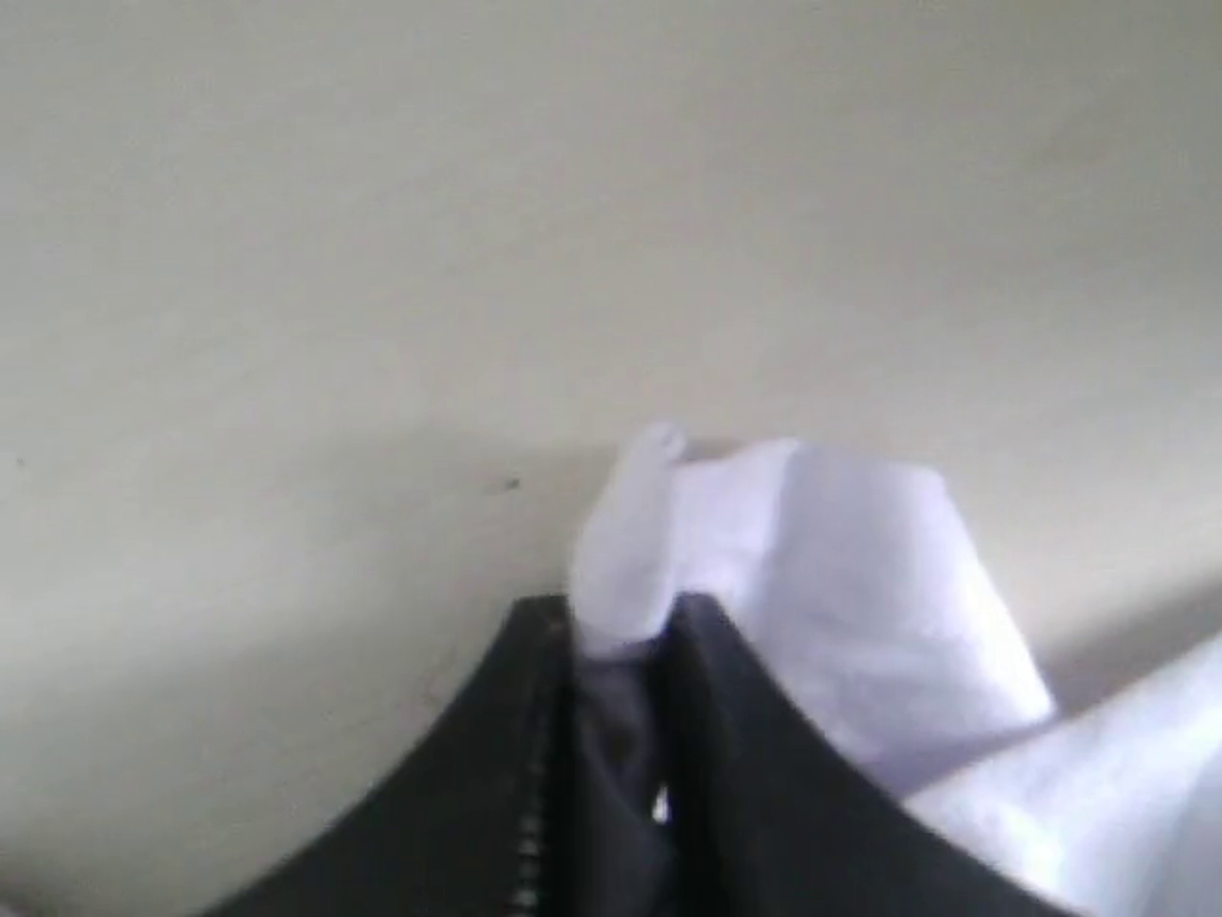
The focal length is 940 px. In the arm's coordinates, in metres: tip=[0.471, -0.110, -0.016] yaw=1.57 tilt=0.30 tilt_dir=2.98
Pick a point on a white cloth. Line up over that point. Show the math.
White cloth: at (640, 554)
Where the gripper would land: (620, 666)
Gap right in the picture ≈ 0.004 m
Gap up in the picture ≈ 0.012 m
Picture right, in the arm's axes = (cos(yaw), sin(yaw)) = (cos(1.57), sin(1.57)) = (0.001, 1.000)
Picture up, in the arm's axes = (-sin(yaw), cos(yaw)) = (-1.000, 0.001)
Move = gap right * picture right + gap up * picture up = 0.004 * (0.001, 1.000) + 0.012 * (-1.000, 0.001) = (-0.012, 0.004) m
Target = tip + move = (0.471, -0.110) + (-0.012, 0.004) = (0.459, -0.106) m
Distance to move = sqrt((-0.012)^2 + 0.004^2) = 0.013 m
Lined up to begin with (within 0.02 m)? 0.013 < 0.02, so yes
